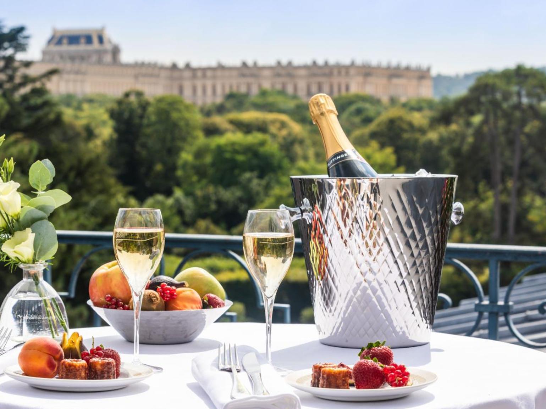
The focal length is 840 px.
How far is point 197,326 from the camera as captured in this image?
158 cm

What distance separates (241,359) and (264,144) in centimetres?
5304

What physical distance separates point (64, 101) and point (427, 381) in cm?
6664

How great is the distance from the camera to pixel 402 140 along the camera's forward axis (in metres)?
51.5

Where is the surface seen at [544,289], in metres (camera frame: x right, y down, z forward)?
(4.95, 1.55, 15.41)

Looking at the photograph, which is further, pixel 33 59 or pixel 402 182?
pixel 33 59

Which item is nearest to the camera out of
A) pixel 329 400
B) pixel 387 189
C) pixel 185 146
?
pixel 329 400

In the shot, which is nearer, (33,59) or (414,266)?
(414,266)

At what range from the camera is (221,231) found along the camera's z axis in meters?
47.8

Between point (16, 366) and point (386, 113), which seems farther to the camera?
point (386, 113)

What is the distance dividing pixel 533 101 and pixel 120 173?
22.4 m

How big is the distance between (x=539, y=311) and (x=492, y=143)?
42.0 metres

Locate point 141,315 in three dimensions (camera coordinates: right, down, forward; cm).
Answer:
(-25, 21, 155)

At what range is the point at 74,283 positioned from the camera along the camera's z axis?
106 inches

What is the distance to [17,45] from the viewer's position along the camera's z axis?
2948 cm

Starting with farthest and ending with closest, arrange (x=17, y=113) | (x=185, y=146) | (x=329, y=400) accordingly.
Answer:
(x=185, y=146), (x=17, y=113), (x=329, y=400)

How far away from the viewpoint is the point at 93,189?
81.4 ft

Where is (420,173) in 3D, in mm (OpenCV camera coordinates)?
(279, -58, 1595)

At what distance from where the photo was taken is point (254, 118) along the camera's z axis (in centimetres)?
6023

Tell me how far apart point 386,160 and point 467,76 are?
26.5 ft

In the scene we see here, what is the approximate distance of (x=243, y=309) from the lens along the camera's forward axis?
4005cm

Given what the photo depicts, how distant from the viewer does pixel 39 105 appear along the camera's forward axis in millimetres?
26977

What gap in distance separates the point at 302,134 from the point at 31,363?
57.8 meters
